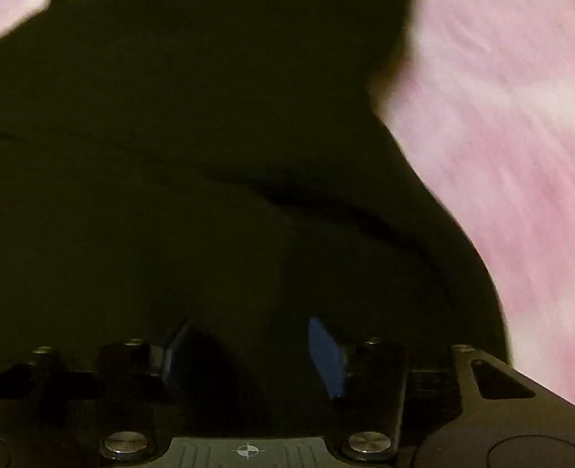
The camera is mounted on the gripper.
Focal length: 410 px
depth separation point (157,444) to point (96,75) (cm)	20
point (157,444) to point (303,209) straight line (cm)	12
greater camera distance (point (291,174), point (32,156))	point (32,156)
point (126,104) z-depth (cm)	24
